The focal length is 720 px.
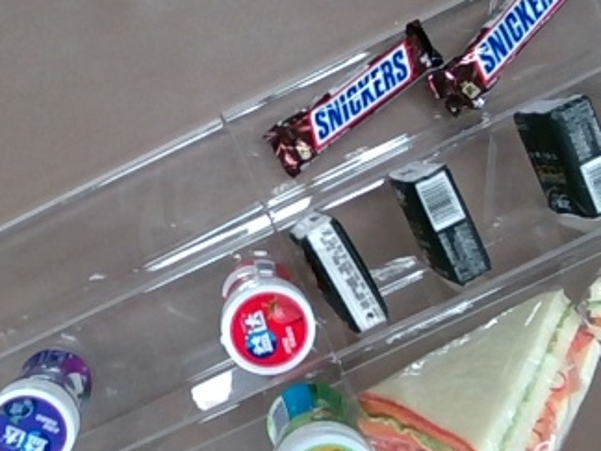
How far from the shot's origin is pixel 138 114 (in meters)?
0.55

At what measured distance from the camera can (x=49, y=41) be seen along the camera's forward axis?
0.54 meters

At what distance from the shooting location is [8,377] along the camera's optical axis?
566mm

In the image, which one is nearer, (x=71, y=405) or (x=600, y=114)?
(x=71, y=405)

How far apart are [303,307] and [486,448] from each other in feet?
0.41

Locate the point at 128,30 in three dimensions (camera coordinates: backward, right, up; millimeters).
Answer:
(-544, -133, 151)

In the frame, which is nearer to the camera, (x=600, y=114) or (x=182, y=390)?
(x=600, y=114)

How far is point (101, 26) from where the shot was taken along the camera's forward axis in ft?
1.78

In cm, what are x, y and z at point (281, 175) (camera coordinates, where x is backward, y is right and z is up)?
(-56.8, -1.7, 4.0)

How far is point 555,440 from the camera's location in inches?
15.20

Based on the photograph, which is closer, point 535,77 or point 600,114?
point 600,114

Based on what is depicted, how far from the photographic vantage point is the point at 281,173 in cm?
56.8

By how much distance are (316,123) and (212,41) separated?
0.354ft

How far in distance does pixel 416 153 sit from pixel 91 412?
0.34m

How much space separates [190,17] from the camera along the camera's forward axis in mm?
548

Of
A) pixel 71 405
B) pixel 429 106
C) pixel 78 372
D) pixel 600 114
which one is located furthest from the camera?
pixel 429 106

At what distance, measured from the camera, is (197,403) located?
0.57 m

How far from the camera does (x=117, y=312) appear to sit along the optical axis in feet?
1.87

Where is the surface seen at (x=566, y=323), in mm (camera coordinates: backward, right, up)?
(-437, 155, -58)

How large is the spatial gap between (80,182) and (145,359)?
153 millimetres

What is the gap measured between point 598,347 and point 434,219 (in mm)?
125

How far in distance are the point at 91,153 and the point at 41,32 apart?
10.0 centimetres

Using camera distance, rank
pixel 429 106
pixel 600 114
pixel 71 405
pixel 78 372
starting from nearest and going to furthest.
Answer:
pixel 71 405 < pixel 78 372 < pixel 600 114 < pixel 429 106
